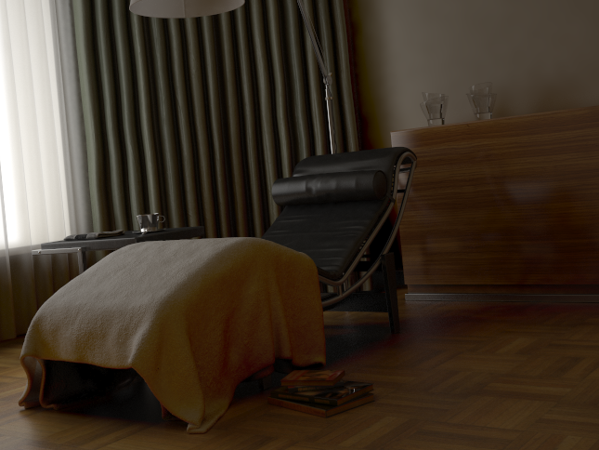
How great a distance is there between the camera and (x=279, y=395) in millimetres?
2587

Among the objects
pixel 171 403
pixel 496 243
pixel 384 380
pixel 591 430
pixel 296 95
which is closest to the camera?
pixel 591 430

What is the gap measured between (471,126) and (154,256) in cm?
189

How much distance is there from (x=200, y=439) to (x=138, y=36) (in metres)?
2.74

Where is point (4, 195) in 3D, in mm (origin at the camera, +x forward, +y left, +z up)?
(4161, 1489, 150)

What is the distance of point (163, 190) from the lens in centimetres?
458

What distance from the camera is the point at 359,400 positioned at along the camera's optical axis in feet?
8.20

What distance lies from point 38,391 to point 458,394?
144cm

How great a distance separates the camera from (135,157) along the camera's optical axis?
4.48 m

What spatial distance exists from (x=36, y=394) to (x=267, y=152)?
2.15 metres

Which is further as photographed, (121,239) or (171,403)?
(121,239)

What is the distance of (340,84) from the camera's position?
4690 millimetres

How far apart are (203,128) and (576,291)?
2140 mm

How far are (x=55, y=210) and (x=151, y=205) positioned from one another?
0.50 metres

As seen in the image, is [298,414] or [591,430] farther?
[298,414]

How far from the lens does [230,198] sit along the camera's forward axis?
15.5 feet

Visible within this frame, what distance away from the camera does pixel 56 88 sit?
174 inches

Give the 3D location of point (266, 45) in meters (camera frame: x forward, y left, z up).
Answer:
(4.68, 0.19, 1.04)

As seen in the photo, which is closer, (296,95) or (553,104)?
(553,104)

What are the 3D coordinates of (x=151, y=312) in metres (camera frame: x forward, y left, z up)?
(2.47, 0.44, -0.26)

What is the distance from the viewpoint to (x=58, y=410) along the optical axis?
2.80m

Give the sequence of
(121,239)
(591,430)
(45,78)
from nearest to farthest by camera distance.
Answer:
(591,430), (121,239), (45,78)

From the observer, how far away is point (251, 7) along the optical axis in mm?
4610
